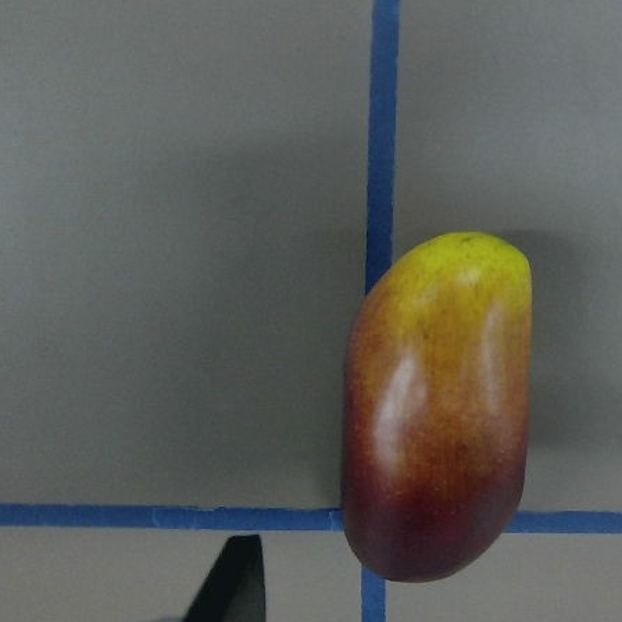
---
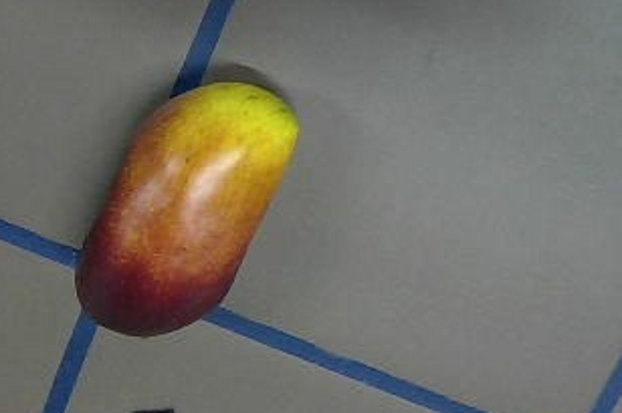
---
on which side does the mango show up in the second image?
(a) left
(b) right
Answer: a
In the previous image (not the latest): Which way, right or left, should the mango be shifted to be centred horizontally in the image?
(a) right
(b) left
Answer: b
